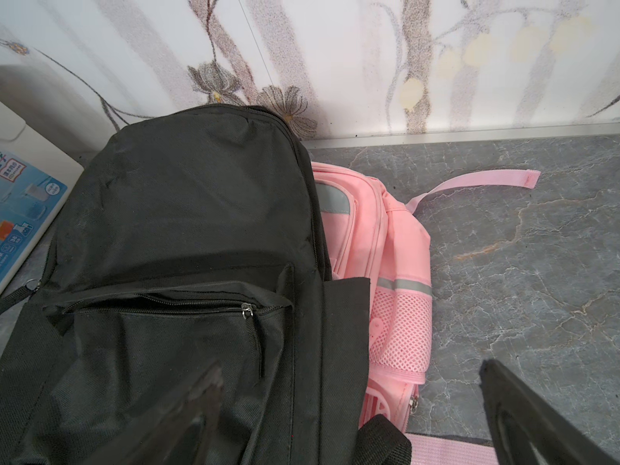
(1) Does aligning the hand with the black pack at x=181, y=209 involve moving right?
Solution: No.
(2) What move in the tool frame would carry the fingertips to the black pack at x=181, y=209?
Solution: 18.2 cm left, 2.2 cm down and 19.4 cm forward.
